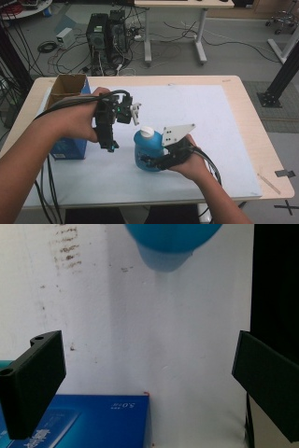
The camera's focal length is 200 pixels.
measured depth of the spot at pixel <233, 425>: 32.5 cm
the spot at pixel <243, 361> z-depth: 10.5 cm
the spot at pixel <76, 365> camera depth: 31.5 cm
the spot at pixel <120, 354> depth estimate: 30.6 cm
the spot at pixel <96, 356> camera distance: 30.9 cm
sensor-to-spot at pixel <195, 402> distance: 31.9 cm
